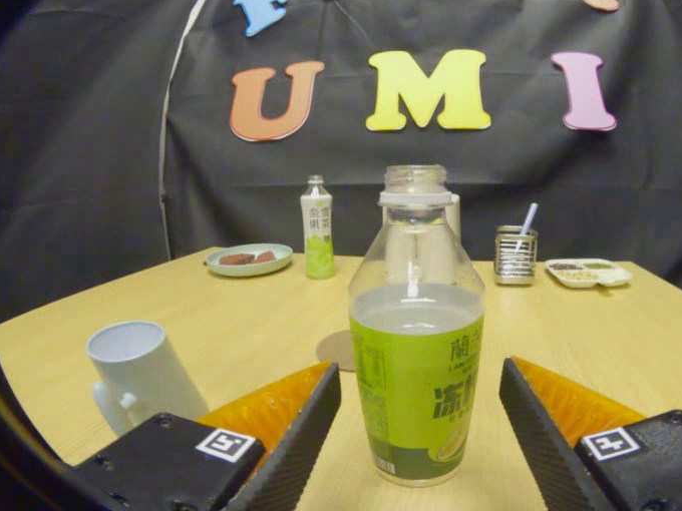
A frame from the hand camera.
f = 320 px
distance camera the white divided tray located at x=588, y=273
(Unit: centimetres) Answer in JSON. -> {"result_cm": 43.7}
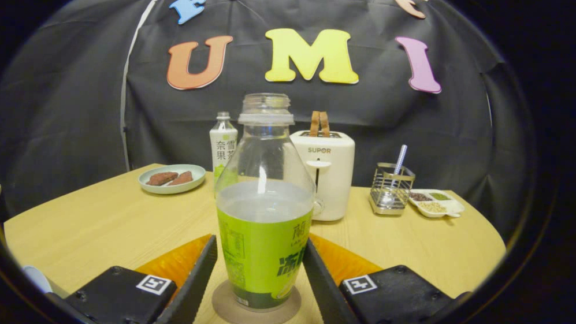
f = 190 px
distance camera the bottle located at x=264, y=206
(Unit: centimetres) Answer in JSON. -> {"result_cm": 10.4}
